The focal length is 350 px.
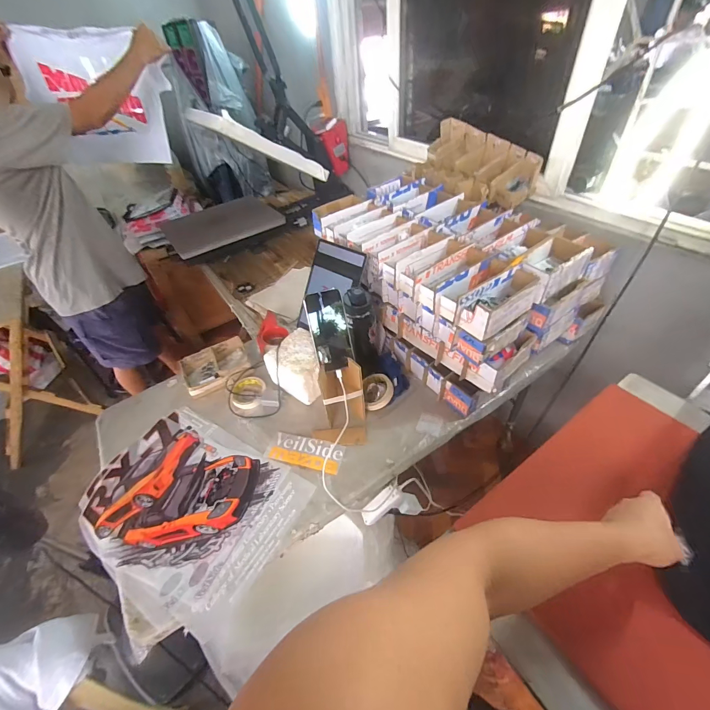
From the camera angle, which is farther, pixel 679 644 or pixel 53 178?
pixel 53 178

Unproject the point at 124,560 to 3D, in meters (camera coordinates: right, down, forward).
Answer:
(-0.456, 0.406, 0.699)

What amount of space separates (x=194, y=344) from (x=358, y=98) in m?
1.694

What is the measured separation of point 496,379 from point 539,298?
0.193 m

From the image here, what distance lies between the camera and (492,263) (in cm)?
77.2

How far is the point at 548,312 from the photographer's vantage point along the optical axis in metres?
0.782

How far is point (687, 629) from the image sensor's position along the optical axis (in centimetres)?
44.5

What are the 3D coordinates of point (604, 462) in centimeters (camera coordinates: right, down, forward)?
(41.6, 17.8, 59.0)

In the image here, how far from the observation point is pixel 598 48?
31.92 inches

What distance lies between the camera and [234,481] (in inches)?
31.78

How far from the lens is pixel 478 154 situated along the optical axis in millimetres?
1116

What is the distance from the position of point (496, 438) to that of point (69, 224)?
74.35 inches

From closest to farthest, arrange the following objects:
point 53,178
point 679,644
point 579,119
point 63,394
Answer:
point 679,644, point 579,119, point 53,178, point 63,394

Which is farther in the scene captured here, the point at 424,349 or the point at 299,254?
the point at 299,254

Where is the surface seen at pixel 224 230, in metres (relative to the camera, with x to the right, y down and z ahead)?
(-0.602, -0.574, 1.637)

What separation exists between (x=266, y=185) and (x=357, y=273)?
173.1cm

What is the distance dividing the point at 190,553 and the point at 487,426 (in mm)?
1381

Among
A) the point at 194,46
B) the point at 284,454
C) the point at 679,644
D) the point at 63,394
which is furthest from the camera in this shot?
the point at 63,394

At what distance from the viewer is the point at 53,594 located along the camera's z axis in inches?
54.00

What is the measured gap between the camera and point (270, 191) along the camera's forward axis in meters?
2.298

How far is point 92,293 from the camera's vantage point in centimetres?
130.1

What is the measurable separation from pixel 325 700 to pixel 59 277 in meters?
1.556

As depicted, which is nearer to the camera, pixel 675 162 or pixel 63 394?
pixel 675 162
